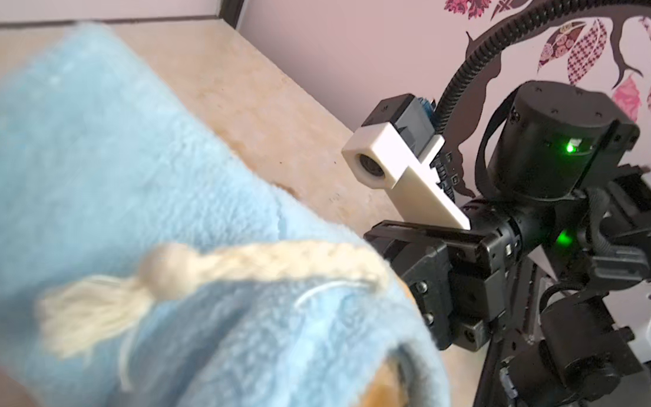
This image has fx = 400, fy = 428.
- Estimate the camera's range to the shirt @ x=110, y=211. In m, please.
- The camera is 0.068 m from the shirt @ x=110, y=211.
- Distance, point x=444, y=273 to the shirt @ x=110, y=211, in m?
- I'd say 0.209 m.
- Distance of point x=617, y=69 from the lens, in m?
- About 0.602 m from the camera.
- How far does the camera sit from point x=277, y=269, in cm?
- 7.3 cm from the camera.
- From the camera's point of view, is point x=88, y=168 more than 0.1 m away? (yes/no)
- no
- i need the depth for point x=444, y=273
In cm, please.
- The camera is 24.1 cm from point x=444, y=273.
